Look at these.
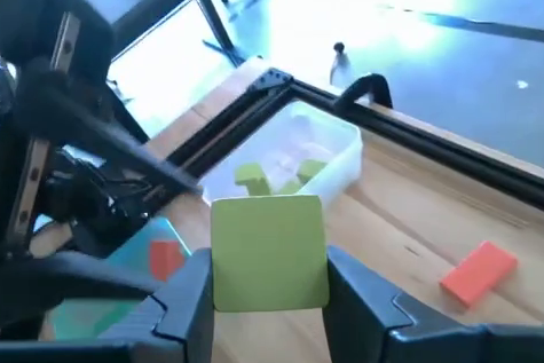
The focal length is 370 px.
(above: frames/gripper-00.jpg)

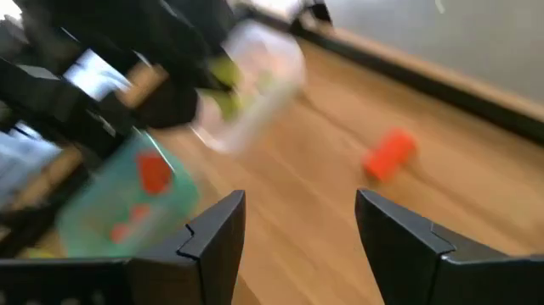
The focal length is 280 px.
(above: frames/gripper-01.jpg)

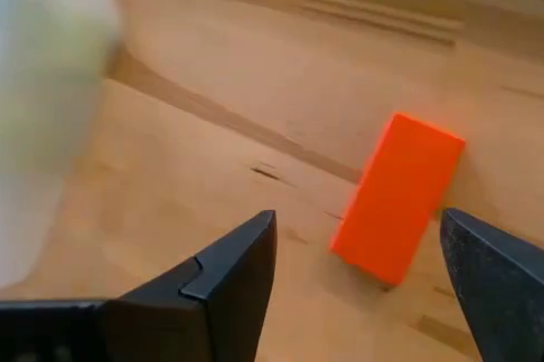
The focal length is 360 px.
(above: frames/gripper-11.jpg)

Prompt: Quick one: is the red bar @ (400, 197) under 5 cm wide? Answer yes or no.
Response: Yes.

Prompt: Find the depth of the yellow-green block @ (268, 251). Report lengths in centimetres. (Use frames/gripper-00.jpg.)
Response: 9.8 cm.

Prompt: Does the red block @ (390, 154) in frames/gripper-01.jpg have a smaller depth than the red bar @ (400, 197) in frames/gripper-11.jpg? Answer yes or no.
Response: No.

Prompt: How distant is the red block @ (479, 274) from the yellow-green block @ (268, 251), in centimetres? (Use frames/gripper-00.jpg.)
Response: 32.3 cm.

